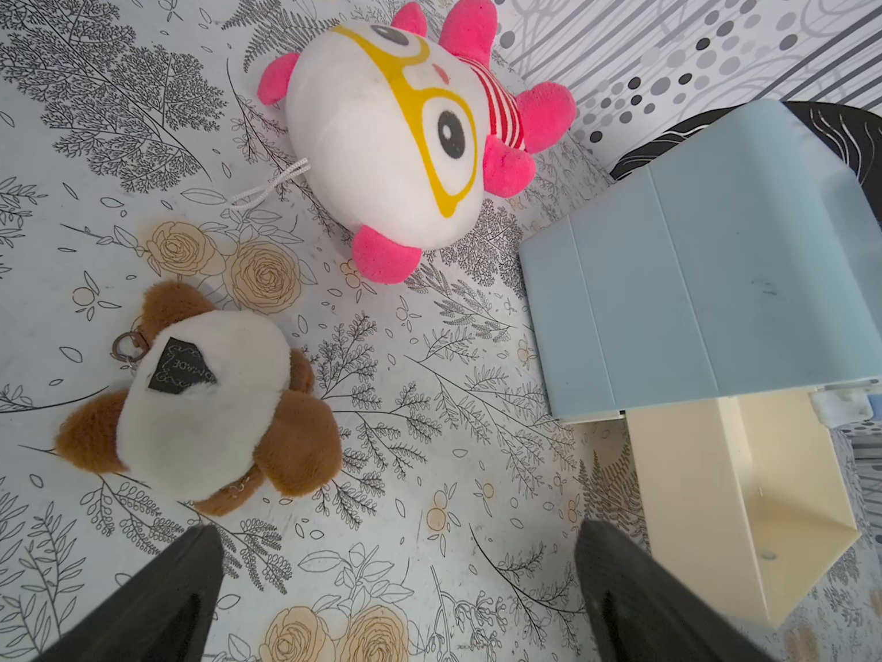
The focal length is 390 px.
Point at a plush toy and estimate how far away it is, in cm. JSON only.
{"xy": [220, 421], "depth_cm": 14.5}
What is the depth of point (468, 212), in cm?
21.6
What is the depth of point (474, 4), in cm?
26.3
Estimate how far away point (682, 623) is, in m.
0.06
